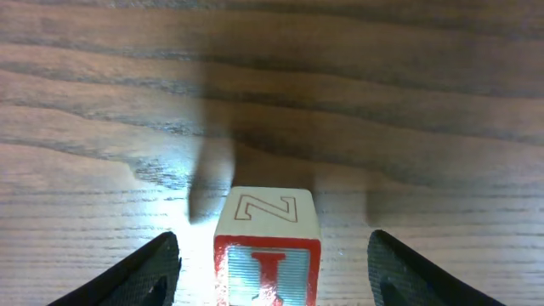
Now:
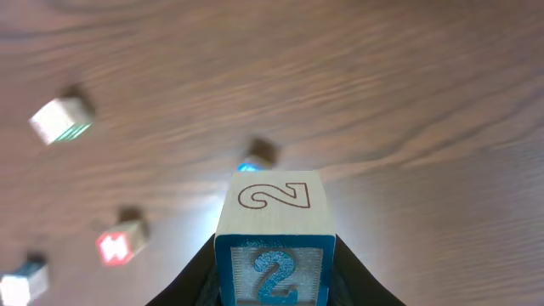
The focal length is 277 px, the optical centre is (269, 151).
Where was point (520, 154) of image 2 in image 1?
out of view
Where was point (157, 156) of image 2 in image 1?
out of view
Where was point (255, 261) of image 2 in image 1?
moved
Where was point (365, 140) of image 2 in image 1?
out of view
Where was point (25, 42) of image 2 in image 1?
out of view
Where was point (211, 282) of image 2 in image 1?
on the gripper
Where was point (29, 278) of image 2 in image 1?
out of view
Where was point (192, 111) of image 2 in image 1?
out of view
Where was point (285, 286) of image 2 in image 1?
moved
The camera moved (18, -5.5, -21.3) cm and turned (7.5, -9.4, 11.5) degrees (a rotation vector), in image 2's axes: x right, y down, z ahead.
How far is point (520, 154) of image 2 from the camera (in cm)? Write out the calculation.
Same point in image 1: out of view, so can't triangulate
Depth ≈ 23.9 cm
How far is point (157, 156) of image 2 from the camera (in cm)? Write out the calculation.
Same point in image 1: out of view, so can't triangulate
Depth ≈ 29.0 cm
